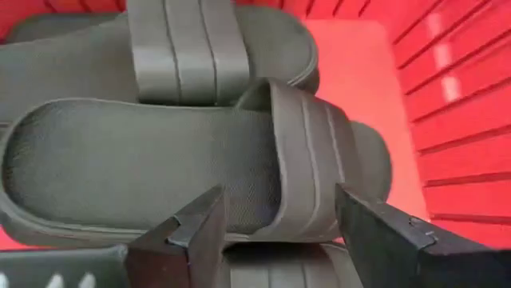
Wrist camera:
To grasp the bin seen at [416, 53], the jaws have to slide right.
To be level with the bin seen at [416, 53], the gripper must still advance 17.1 cm.
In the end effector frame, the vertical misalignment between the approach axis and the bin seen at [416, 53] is 5.6 cm up.
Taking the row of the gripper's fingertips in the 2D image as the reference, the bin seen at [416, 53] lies above it.
